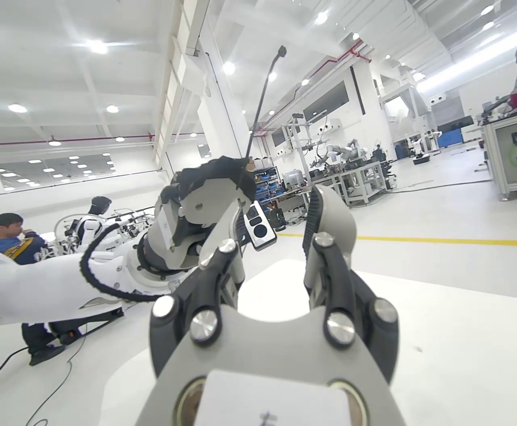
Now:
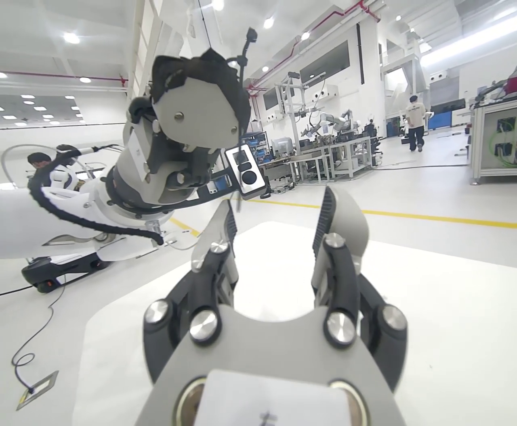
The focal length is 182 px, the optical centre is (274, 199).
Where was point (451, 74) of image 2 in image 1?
[451, 96]
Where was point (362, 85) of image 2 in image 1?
[363, 115]
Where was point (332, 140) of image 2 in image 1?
[342, 168]
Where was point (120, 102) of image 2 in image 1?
[147, 154]
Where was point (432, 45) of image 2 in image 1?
[426, 74]
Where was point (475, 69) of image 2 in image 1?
[475, 89]
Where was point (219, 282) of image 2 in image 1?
on the gripper
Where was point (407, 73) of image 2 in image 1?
[406, 100]
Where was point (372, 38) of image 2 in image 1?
[366, 75]
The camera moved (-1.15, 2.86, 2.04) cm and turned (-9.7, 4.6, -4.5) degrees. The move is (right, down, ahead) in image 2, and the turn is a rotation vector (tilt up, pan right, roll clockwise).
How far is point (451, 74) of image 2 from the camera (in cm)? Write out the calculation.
Match in image 1: (451, 96)
Lens distortion: small
Corrected for the turn = (451, 96) rotated by (9.7, -4.6, 4.5) degrees = (450, 76)
Disparity in y = 76 - 74 = 2 px, too small to triangulate
Estimated depth ≈ 489.3 cm
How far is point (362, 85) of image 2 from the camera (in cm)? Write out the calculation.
Match in image 1: (363, 115)
Lens distortion: small
Corrected for the turn = (363, 115) rotated by (9.7, -4.6, 4.5) degrees = (361, 86)
Disparity in x = 361 - 362 = -1 px, too small to triangulate
Estimated depth ≈ 535.2 cm
